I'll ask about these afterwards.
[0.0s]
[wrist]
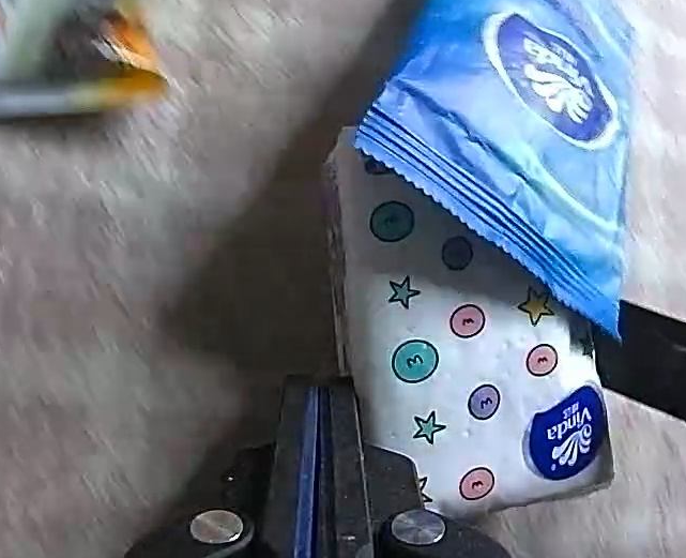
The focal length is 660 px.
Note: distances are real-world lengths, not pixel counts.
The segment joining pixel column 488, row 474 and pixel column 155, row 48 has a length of 4 in.
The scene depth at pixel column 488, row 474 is 5 in.
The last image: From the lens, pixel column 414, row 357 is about 5 in away.
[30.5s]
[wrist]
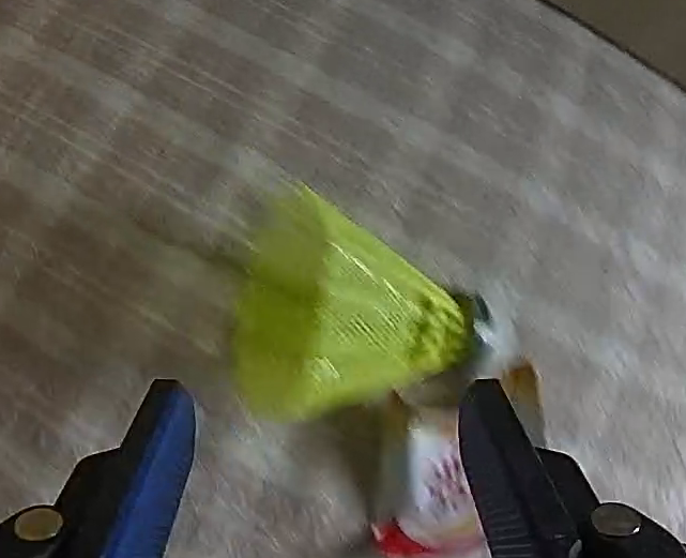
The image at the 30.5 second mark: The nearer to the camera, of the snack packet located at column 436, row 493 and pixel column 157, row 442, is pixel column 157, row 442.
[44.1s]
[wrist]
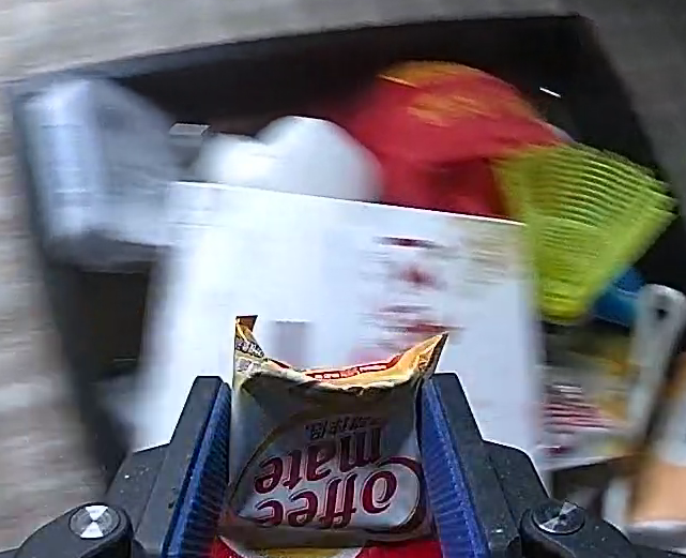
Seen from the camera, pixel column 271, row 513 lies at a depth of 4 in.
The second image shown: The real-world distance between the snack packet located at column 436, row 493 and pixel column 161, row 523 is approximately 4 in.
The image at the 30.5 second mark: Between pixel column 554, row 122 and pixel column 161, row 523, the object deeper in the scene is pixel column 554, row 122.
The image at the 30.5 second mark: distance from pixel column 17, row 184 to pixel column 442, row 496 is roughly 6 in
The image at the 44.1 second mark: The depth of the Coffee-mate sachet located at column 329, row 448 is 4 in.
